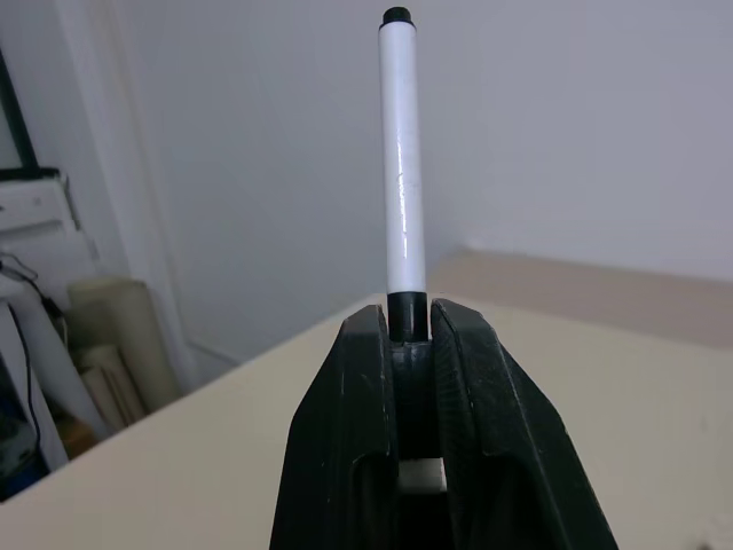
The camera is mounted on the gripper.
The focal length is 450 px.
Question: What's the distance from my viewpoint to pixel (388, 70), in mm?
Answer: Around 101 millimetres.

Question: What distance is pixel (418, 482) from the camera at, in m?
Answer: Looks like 0.079 metres.

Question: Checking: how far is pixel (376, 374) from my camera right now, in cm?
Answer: Close to 6.9 centimetres.

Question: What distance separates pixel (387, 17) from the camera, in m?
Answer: It's 0.103 metres away.

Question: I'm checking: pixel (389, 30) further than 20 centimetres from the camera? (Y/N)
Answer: N

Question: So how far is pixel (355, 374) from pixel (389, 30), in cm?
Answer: approx 7.8 centimetres

